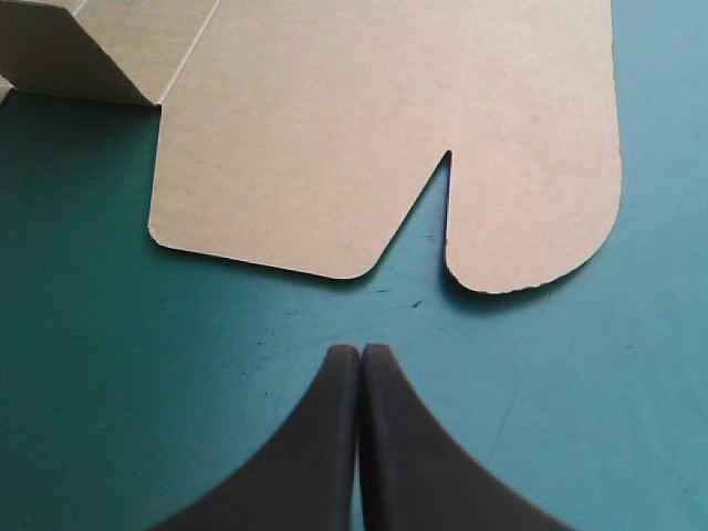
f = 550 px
Can you tell me which is farther away, the point at (439, 64) or the point at (399, 377)?
Options: the point at (439, 64) | the point at (399, 377)
Answer: the point at (439, 64)
i need the depth for the point at (408, 258)
Options: 41.2 centimetres | 59.7 centimetres | 28.5 centimetres
Answer: 28.5 centimetres
Tell me the distance from the camera to the point at (92, 445).
Options: 23.4 centimetres | 38.0 centimetres
Answer: 23.4 centimetres
Measure the straight-line distance from the point at (408, 258) to the point at (92, 445).
Options: 23.8 centimetres | 8.3 centimetres | 11.8 centimetres | 16.8 centimetres
Answer: 16.8 centimetres
Find the real distance, not the image one, between the point at (245, 240) and the point at (439, 64).
Options: 11.4 centimetres | 16.7 centimetres | 7.8 centimetres
Answer: 16.7 centimetres
What's the 3D distance the point at (45, 187) to the point at (399, 377)?
Options: 27.3 centimetres | 9.6 centimetres | 16.2 centimetres
Answer: 27.3 centimetres
Tell me the distance from the viewpoint to the point at (245, 240).
Options: 27.7 centimetres | 14.4 centimetres
Answer: 27.7 centimetres
